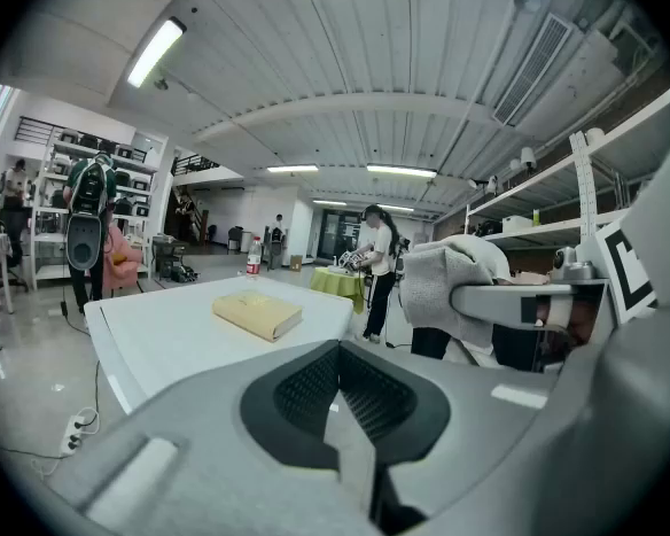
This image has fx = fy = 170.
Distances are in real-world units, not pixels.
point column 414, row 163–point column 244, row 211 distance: 5.37 meters
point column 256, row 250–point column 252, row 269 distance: 0.10 meters
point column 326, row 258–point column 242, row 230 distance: 3.09 meters
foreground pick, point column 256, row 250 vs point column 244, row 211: Point column 256, row 250
